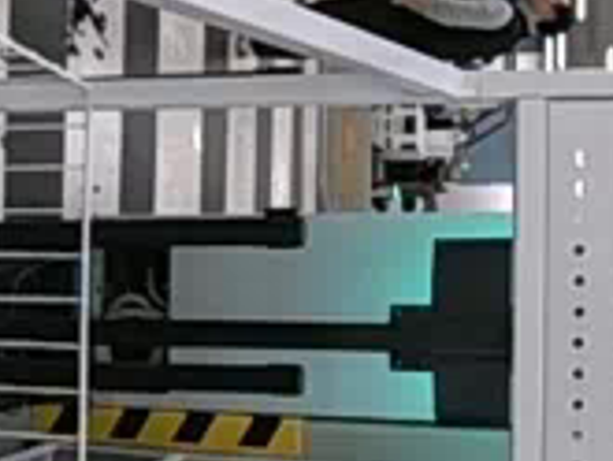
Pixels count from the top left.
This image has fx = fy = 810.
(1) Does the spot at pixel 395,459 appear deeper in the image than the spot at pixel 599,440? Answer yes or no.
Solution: yes
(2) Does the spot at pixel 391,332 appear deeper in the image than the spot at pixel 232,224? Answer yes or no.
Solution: no
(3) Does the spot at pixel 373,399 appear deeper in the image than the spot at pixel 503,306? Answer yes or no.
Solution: yes
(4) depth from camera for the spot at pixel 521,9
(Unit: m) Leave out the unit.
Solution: 3.87
